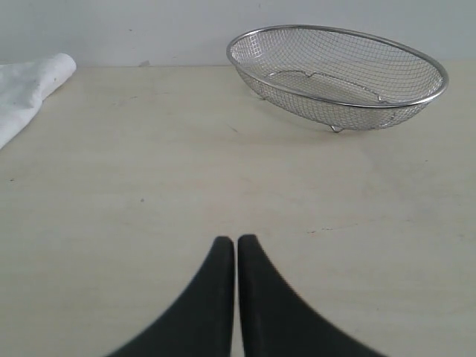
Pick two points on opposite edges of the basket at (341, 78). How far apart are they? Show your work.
Real size ≈ 28.2 cm
Opposite edges: (227, 56), (432, 100)
Size in pixels = sqrt((432 - 227)^2 + (100 - 56)^2) = 210 px
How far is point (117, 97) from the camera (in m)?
0.59
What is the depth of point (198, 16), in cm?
62.5
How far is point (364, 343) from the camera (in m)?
0.26
